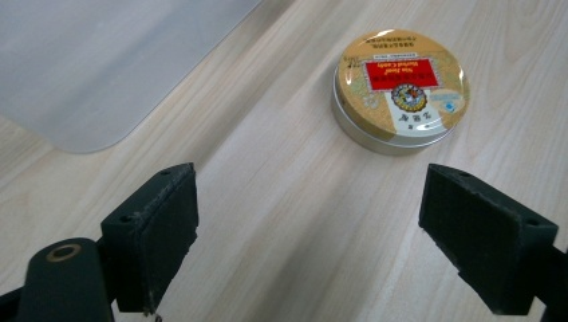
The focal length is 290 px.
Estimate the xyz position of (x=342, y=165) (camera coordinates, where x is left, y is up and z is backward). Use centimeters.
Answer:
(-3.2, -0.3, -15.7)

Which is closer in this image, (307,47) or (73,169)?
(73,169)

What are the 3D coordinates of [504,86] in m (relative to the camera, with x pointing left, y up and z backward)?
(-0.141, 0.047, -0.182)

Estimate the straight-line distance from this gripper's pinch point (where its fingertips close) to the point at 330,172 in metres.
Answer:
0.045

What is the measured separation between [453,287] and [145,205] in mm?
141

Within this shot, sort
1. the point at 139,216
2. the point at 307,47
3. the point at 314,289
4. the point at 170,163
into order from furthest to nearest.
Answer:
the point at 307,47, the point at 170,163, the point at 314,289, the point at 139,216

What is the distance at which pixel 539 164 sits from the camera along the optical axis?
0.162 metres

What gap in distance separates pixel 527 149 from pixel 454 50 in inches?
3.03

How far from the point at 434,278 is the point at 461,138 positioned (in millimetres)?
81

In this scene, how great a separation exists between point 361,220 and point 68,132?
0.163m

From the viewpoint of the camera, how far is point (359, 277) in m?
0.136

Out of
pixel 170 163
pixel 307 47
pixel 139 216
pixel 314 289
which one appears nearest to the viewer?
pixel 139 216

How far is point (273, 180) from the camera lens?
152 mm

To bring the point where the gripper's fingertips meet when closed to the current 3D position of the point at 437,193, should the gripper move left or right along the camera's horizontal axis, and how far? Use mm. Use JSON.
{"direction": "right", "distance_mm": 36}

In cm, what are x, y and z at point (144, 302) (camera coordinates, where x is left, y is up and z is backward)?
(3.2, -3.2, -6.6)

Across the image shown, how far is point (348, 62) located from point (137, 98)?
0.398 feet

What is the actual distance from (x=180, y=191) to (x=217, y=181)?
0.070 metres

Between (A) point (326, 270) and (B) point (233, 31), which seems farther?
(B) point (233, 31)

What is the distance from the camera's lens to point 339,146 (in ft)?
0.529

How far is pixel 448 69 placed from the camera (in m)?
0.155

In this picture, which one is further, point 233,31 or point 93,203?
point 233,31

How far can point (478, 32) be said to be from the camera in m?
0.199

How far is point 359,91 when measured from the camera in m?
0.147

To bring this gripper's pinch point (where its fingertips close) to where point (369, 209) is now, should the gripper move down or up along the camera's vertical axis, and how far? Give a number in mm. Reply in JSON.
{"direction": "down", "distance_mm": 19}

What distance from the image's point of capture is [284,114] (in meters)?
0.168

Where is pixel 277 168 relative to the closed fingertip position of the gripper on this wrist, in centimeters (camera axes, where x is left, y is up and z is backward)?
(1.3, 0.2, -4.2)

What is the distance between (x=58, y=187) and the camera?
0.479 feet
